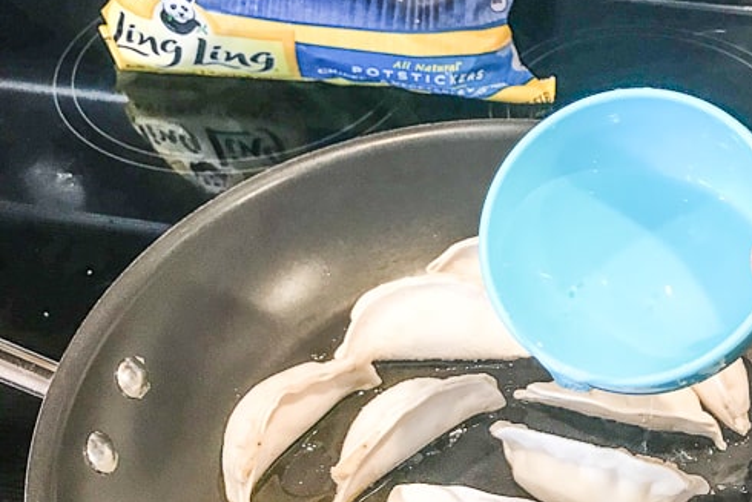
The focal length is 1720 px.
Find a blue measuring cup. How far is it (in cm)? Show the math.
Location: (631, 238)
Endpoints: (554, 376), (711, 106)
Apparent span = sqrt((711 - 554)**2 + (376 - 106)**2) = 312 px
Real span ~ 9.0 cm
Depth = focal length * real span / apparent span = 1720 * 9.0 / 312 = 49.6 cm
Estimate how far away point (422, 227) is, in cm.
59.8
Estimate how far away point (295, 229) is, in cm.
57.9
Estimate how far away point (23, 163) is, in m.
0.589
